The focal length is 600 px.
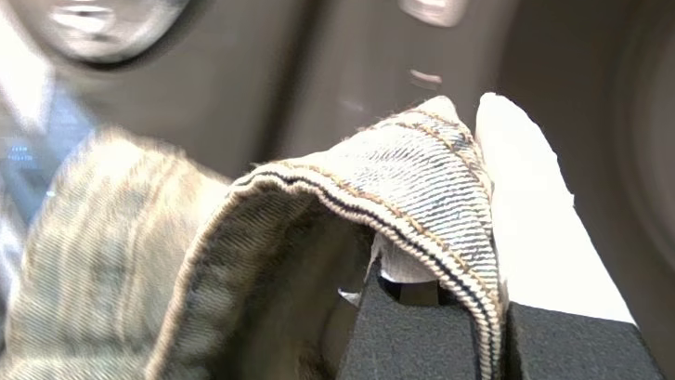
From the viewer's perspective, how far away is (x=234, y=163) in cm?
55.3

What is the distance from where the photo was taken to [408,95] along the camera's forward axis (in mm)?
369

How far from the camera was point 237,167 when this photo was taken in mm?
542

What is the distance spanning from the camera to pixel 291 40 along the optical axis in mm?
498

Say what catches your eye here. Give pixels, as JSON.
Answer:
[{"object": "stitched denim waistband", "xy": [413, 175]}]
